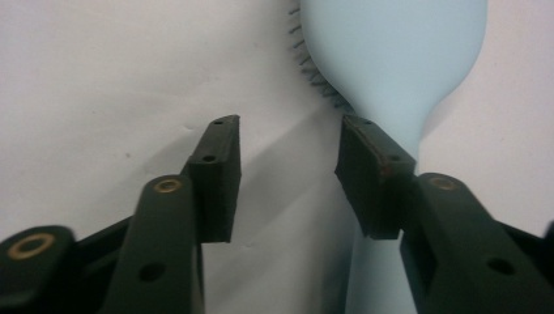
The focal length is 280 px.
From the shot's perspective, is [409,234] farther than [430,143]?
No

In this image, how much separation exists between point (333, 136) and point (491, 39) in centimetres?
10.0

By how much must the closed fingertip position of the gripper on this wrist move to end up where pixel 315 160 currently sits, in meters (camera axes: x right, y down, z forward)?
(0.012, 0.006, 0.018)

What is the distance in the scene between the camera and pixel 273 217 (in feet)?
0.399

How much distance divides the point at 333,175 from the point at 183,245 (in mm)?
83

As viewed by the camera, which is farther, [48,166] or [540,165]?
[540,165]

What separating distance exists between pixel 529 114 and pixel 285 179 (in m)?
0.129

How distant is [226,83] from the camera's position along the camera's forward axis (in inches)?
4.93

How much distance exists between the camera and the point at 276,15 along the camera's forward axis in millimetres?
131

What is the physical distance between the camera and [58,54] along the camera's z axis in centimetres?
11.8

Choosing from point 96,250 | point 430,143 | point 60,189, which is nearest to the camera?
point 96,250

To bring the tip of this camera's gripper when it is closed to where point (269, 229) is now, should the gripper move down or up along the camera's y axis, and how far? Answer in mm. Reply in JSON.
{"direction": "down", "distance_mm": 35}

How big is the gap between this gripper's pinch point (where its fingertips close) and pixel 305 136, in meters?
0.021

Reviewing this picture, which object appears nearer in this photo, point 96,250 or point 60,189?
point 96,250

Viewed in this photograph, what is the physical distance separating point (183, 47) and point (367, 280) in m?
0.118

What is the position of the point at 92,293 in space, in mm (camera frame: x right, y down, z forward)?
(-40, 29, 60)

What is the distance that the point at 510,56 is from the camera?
0.144 m

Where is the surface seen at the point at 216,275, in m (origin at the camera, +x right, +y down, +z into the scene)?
(-0.025, 0.048, 0.116)

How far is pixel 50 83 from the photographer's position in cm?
11.6

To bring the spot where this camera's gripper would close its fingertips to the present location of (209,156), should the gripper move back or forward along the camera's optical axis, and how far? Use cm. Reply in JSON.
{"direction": "back", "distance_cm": 2.8}

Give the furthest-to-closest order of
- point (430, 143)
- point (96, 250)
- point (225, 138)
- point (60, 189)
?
point (430, 143) → point (60, 189) → point (225, 138) → point (96, 250)

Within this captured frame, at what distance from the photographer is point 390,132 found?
10.0cm

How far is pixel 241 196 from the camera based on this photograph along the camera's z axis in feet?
0.396

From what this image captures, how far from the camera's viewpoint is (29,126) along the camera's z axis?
0.373 ft

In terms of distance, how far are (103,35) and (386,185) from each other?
128mm

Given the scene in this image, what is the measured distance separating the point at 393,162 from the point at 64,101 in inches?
5.05

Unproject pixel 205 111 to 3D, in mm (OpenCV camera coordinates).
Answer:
(-31, -20, 123)
